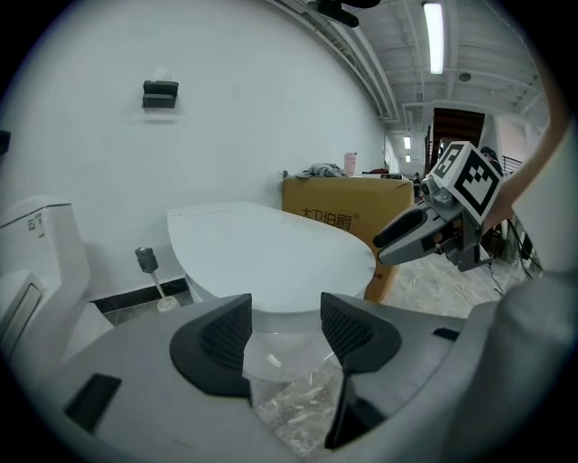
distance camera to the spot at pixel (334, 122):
129.5 cm
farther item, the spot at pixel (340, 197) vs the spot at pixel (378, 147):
the spot at pixel (378, 147)
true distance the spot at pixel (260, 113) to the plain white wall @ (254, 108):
5.3 cm
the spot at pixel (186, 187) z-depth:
60.1 cm
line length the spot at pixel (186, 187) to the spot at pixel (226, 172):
23.9 cm
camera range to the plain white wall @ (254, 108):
71.0 cm
